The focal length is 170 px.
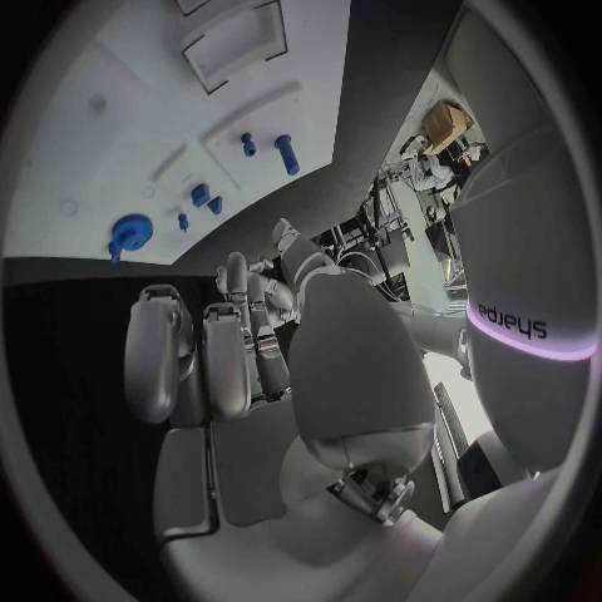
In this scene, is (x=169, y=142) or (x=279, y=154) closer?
(x=169, y=142)

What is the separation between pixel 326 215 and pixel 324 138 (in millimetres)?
334

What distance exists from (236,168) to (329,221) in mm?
473

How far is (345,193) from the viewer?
43.0 centimetres

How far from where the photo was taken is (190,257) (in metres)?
0.351

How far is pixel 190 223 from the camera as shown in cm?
24.1

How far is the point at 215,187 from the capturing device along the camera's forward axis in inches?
7.85

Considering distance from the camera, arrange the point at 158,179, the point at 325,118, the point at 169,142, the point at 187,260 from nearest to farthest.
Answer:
1. the point at 169,142
2. the point at 158,179
3. the point at 325,118
4. the point at 187,260

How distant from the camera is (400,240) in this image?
1.435m

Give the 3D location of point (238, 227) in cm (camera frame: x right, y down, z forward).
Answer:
(-12.8, -13.0, 35.2)

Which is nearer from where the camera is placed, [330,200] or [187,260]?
[187,260]

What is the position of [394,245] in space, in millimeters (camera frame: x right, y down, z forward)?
(951, -429, 1448)

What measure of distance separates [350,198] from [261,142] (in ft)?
1.278

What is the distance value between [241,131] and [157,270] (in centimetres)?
31.6

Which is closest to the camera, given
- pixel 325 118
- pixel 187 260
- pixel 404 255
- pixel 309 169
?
pixel 325 118

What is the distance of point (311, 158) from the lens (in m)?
0.237

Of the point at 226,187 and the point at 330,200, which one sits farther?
the point at 330,200

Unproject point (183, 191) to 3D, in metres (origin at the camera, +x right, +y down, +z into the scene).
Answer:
(-0.146, -0.113, 0.173)

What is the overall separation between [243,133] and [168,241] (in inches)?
8.15

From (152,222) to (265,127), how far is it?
0.615 ft

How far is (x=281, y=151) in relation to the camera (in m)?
0.171

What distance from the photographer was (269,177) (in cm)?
23.8

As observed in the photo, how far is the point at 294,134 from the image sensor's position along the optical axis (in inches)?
6.94
